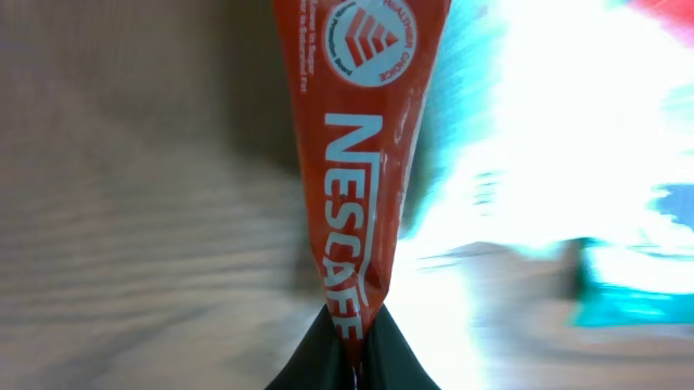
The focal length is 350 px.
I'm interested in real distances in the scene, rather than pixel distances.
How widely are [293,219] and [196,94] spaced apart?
0.192 ft

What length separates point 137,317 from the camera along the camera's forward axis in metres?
0.154

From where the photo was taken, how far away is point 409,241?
13.3 centimetres

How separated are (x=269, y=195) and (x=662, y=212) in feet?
0.485

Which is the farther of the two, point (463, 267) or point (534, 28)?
point (463, 267)

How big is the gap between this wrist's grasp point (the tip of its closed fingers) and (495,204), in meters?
0.068

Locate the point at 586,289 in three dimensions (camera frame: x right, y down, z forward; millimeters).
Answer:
(100, 40, 147)

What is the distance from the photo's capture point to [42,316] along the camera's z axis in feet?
0.501

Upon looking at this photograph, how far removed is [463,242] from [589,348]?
9.0 centimetres

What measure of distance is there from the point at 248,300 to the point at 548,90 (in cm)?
14.0

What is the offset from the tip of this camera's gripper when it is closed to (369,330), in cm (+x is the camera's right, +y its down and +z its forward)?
(0.5, -0.5, -2.1)

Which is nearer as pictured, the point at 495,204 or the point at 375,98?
the point at 375,98

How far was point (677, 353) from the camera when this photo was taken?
167 mm

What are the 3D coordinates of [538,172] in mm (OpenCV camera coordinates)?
(66, -8, 123)

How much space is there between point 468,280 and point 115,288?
5.98 inches

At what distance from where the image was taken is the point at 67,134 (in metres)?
0.130

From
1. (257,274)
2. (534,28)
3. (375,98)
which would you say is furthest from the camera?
(257,274)

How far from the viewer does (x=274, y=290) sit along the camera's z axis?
0.152 m

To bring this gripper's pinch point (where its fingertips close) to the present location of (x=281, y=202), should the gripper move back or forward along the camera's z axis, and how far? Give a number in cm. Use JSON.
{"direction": "forward", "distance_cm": 4.4}

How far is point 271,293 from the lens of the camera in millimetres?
152

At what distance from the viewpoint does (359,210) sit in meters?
0.076

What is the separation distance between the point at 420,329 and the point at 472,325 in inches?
0.93

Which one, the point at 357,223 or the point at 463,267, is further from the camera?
the point at 463,267

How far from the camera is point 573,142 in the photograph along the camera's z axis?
0.395 ft

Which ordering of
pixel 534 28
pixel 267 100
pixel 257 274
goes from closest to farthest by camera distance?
pixel 534 28
pixel 267 100
pixel 257 274

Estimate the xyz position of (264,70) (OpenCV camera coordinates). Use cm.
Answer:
(-3.1, -4.4, 12.5)

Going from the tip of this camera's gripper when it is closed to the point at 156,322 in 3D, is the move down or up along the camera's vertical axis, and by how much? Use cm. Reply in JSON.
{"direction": "down", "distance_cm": 2.3}
